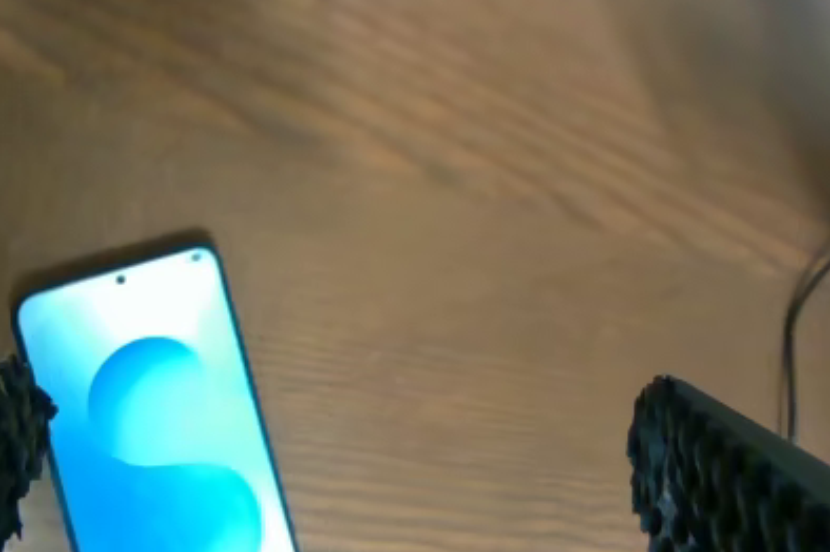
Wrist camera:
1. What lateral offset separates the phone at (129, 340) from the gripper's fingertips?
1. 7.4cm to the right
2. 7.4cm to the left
2.
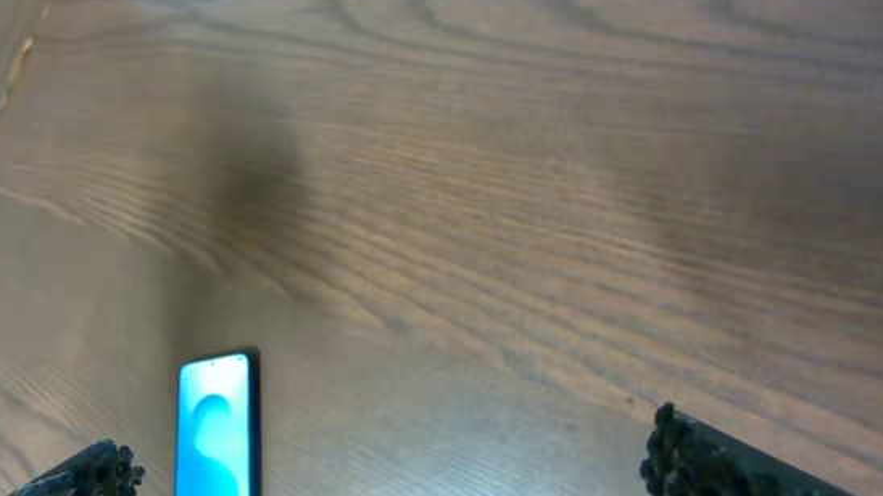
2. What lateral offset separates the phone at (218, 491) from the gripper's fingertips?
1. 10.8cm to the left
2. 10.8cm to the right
1.
